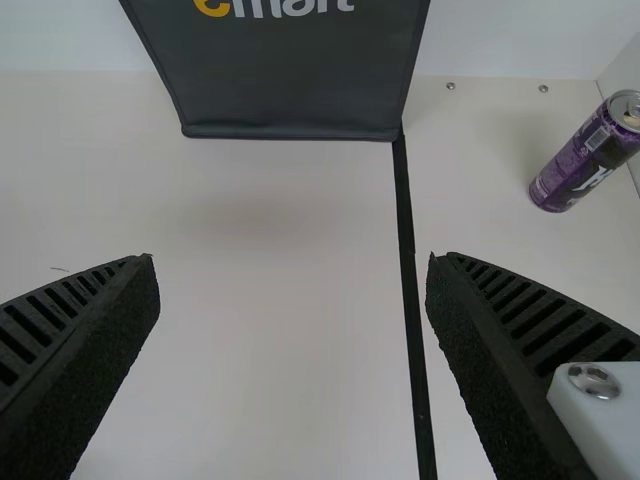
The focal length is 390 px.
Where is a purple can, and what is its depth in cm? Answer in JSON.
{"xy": [607, 140], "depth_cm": 37.9}
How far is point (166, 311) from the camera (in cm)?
43.5
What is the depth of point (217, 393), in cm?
40.1
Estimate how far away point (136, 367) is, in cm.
40.9
